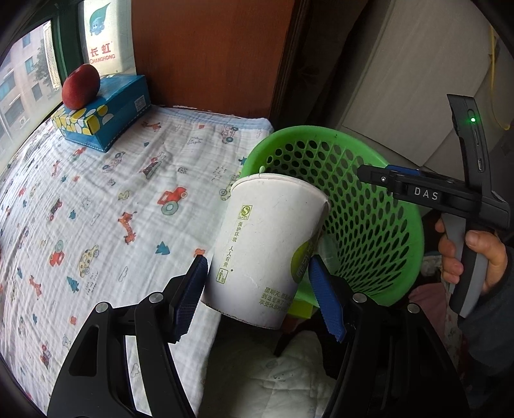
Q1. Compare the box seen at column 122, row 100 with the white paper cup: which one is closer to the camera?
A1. the white paper cup

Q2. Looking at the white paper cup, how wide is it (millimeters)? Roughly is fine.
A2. 54 millimeters

